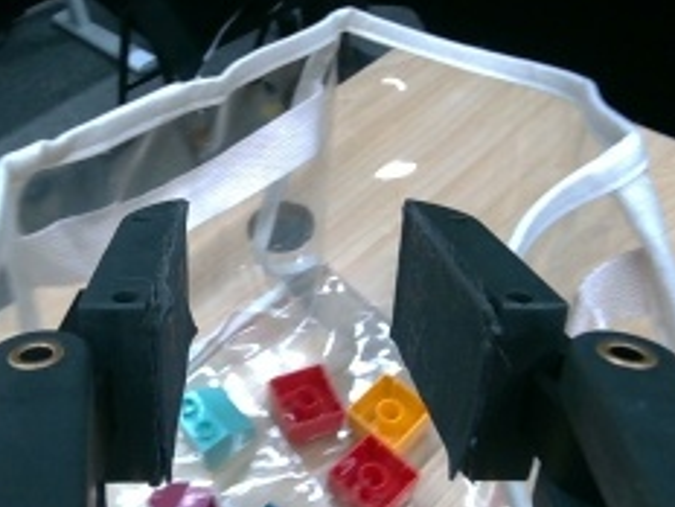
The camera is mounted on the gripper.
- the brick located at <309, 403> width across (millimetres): 34
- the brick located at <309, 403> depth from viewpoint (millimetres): 331
